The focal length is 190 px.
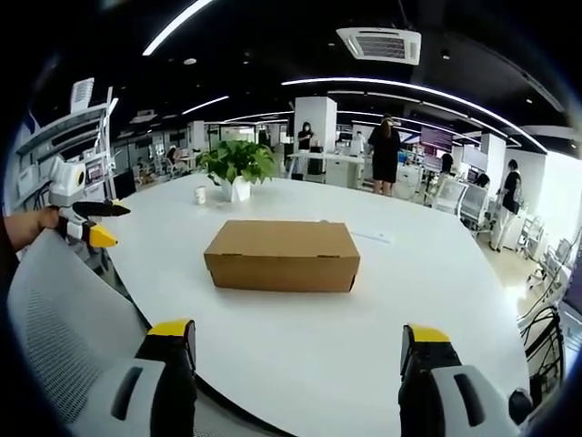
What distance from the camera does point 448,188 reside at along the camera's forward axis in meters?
1.87

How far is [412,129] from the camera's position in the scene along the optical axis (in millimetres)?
4846

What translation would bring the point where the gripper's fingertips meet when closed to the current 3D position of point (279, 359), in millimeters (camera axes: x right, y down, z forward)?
(-39, 136, 122)

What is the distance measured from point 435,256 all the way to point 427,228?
237mm

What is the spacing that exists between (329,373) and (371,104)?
7.11 m

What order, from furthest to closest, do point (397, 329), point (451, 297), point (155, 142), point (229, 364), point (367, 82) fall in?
point (155, 142), point (367, 82), point (451, 297), point (397, 329), point (229, 364)

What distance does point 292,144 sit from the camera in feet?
18.50

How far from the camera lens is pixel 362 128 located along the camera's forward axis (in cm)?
562.2

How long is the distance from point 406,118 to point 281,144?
434.9cm

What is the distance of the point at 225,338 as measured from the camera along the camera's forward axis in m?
0.28

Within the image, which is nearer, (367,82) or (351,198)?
(351,198)

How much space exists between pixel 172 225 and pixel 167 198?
1.668 feet

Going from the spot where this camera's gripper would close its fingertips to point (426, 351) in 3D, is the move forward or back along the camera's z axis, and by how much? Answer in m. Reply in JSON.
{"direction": "back", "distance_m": 0.064}

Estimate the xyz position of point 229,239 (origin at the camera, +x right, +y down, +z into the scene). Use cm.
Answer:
(-14.4, 1.1, 38.6)

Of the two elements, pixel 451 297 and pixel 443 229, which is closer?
pixel 451 297

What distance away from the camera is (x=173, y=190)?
3.870ft

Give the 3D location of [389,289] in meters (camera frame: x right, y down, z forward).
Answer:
(0.209, 0.124, 0.390)

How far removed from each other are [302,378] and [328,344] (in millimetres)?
75

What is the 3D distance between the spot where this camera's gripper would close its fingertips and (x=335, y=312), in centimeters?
23.7

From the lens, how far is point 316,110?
505.0cm

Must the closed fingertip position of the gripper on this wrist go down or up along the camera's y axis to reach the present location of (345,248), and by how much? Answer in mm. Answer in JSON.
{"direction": "up", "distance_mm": 29}

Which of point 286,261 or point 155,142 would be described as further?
point 155,142

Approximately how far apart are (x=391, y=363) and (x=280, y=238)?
1.049ft

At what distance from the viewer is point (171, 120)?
4.68 meters

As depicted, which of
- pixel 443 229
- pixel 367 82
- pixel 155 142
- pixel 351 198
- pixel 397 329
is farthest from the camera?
pixel 155 142

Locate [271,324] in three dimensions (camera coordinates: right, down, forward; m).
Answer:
(-0.047, 0.159, 0.311)

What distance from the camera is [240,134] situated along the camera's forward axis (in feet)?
18.61
